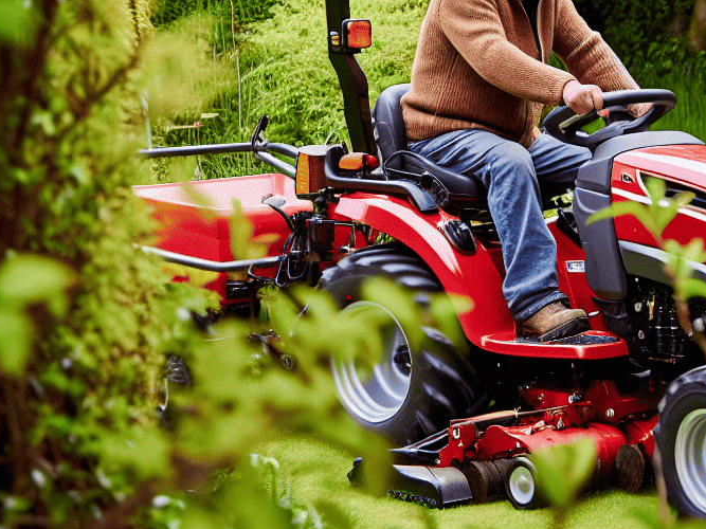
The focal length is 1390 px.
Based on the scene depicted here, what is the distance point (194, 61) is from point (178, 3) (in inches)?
387

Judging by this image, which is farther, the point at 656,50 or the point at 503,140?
the point at 656,50

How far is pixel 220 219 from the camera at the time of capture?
5225mm

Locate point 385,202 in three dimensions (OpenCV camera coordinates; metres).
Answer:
(0.11, -0.20, 4.47)

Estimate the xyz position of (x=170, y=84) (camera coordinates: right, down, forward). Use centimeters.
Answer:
(-15, -15, 121)

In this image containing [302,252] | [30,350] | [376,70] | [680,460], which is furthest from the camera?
[376,70]

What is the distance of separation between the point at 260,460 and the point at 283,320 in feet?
3.06

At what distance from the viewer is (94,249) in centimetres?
123

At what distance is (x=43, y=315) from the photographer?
1.14 meters

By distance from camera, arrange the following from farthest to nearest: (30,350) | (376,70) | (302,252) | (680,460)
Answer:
1. (376,70)
2. (302,252)
3. (680,460)
4. (30,350)

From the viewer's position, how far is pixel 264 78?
10.1 m

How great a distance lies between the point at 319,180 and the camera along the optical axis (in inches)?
185

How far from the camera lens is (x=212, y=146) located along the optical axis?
5220mm

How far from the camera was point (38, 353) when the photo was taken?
119cm

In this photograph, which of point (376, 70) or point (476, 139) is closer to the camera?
point (476, 139)

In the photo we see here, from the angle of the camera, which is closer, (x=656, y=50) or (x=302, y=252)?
(x=302, y=252)

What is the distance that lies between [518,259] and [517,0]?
88 centimetres

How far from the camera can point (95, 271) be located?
4.09ft

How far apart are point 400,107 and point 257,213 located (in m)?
1.02

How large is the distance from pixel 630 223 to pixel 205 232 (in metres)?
1.98

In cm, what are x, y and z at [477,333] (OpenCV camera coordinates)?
(37, 21, 412)

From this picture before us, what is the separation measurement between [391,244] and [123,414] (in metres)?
3.27

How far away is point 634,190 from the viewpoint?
153 inches
